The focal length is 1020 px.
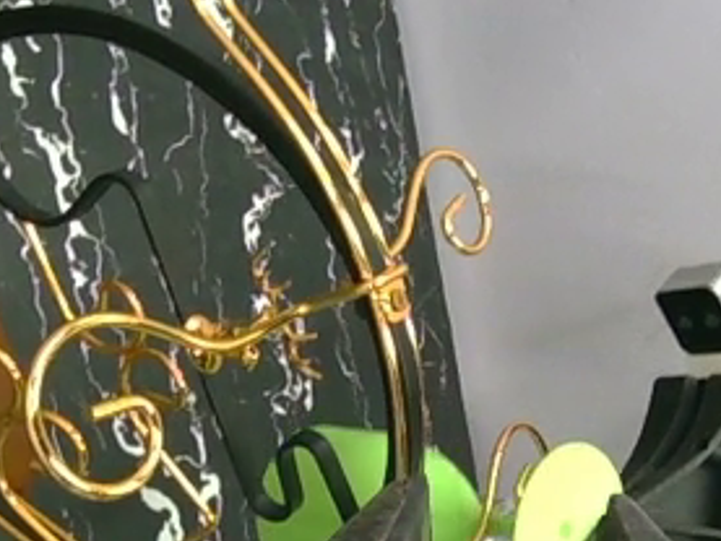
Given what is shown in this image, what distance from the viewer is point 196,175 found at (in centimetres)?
70.7

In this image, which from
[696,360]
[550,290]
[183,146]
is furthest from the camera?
[550,290]

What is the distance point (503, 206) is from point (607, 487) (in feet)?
1.774

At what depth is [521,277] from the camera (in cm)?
93.5

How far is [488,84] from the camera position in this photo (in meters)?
0.937

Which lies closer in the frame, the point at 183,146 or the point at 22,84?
the point at 22,84

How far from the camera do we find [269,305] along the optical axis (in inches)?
29.18

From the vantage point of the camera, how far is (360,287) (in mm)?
339

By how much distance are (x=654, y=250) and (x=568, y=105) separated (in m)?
0.149

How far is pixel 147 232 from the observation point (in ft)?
2.160

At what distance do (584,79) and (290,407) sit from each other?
384 mm

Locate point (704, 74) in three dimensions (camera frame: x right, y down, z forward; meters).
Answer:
(0.280, -0.161, 0.821)

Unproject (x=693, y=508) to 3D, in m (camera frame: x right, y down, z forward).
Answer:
(0.150, 0.107, 0.439)

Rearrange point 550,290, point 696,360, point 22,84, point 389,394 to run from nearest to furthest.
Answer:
point 389,394 < point 696,360 < point 22,84 < point 550,290

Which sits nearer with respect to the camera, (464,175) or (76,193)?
(76,193)

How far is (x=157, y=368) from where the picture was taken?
650 millimetres

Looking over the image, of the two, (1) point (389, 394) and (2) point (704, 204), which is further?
(2) point (704, 204)

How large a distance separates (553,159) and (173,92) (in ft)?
1.166

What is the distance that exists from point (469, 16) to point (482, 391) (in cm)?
34.2

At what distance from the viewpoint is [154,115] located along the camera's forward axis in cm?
68.5

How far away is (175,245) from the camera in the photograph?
2.236 feet

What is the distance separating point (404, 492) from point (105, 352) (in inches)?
19.86

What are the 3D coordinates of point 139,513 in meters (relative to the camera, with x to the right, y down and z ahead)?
(-0.130, 0.145, 0.621)
